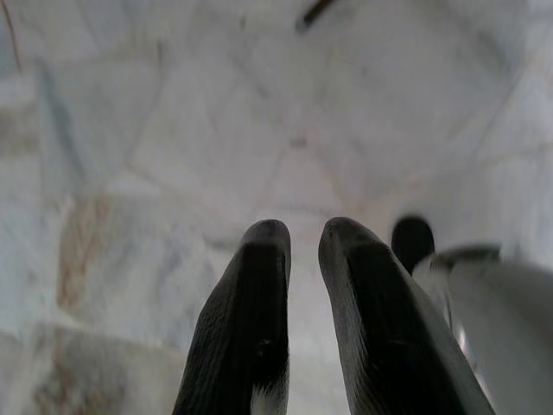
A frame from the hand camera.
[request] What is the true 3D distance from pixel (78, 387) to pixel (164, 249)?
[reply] 428 millimetres.
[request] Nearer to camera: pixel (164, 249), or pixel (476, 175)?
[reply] Pixel (476, 175).
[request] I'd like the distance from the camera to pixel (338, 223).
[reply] 109 millimetres.
